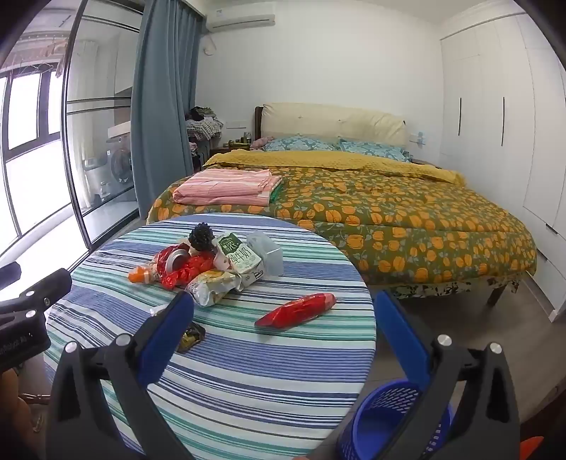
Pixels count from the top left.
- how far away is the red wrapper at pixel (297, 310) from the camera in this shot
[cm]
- It's roughly 30.2 centimetres from the lens.
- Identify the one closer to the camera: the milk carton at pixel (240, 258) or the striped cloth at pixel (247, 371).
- The nearer one is the striped cloth.
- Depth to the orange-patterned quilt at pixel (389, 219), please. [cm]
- That's 63.3 centimetres.
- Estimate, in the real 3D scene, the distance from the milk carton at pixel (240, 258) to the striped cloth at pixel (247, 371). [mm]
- About 199 millimetres apart.
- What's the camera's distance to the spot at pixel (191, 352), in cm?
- I'd estimate 24.7 centimetres.
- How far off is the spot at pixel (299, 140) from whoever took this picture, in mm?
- The spot at pixel (299, 140) sits about 2024 millimetres away.
